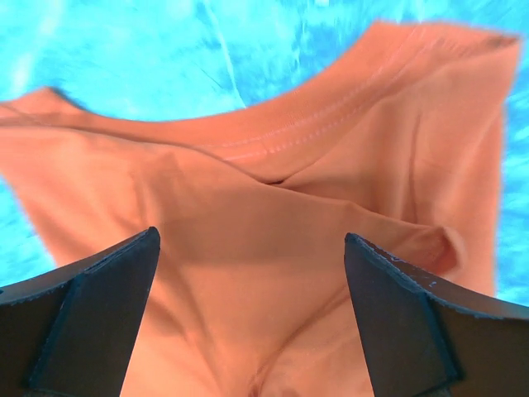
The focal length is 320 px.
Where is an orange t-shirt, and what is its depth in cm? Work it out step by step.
Pixel: (381, 150)
Edge pixels: (26, 210), (497, 210)
Apparent size = 497 - 26 = 471 px
Physical size: about 25.0 cm
Distance from the camera = focal length * physical size / apparent size = 320 * 25.0 / 471 = 17.0 cm
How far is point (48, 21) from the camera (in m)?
0.154
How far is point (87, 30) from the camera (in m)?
0.155
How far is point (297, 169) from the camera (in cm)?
16.6
